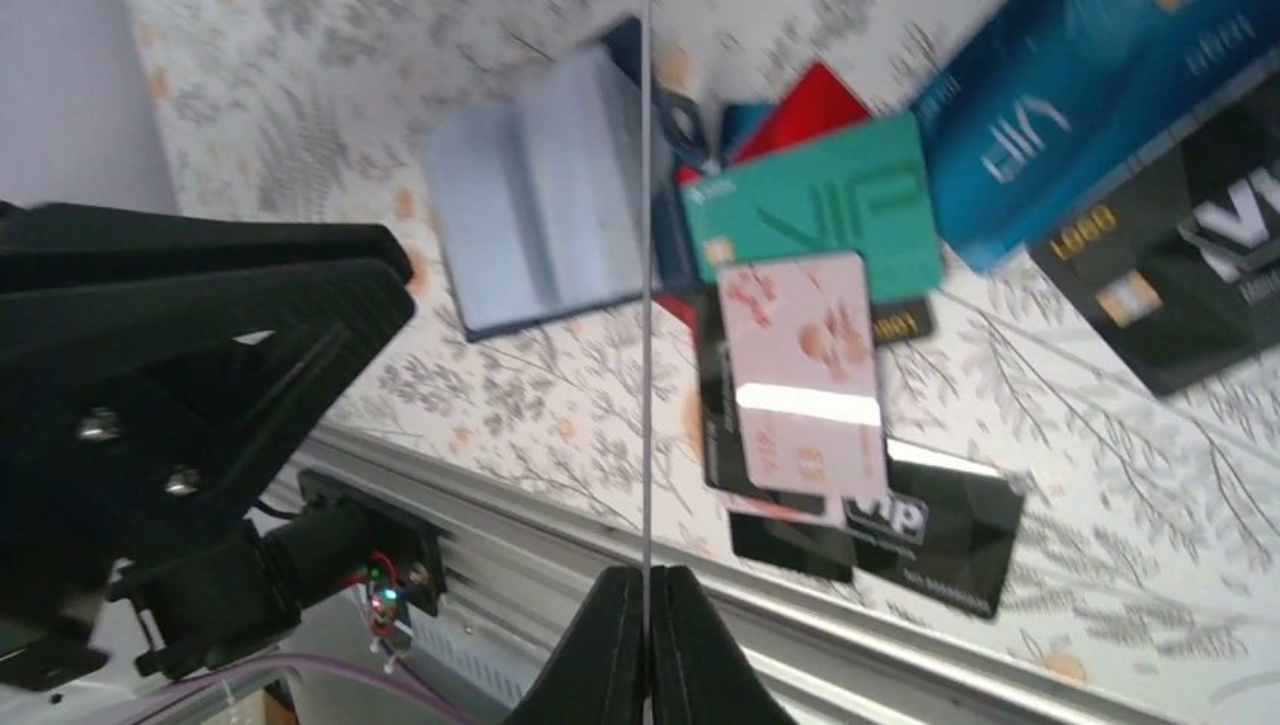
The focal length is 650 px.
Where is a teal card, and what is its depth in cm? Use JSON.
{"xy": [833, 195], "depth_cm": 20.8}
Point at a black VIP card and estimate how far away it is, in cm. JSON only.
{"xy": [1161, 263], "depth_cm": 16.1}
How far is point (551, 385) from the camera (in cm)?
32.5
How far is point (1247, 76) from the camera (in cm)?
14.4
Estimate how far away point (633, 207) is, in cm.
24.6
